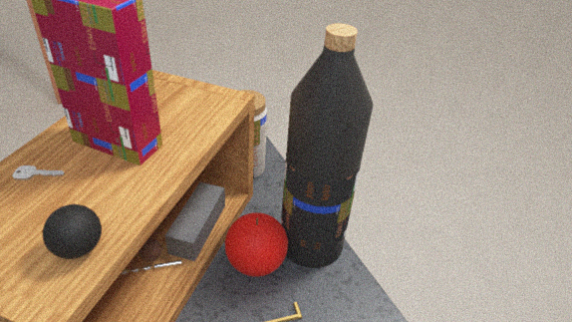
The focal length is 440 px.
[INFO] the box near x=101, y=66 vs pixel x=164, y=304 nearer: The box near x=101, y=66.
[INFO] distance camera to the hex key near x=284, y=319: 51.8 centimeters.
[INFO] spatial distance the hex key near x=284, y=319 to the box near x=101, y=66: 34.2 centimeters.
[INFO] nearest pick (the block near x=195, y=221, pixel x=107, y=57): Pixel x=107, y=57.
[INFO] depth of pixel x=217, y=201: 59.3 centimeters.
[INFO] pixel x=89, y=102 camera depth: 41.6 centimeters.
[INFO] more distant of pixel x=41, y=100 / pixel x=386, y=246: Pixel x=41, y=100.
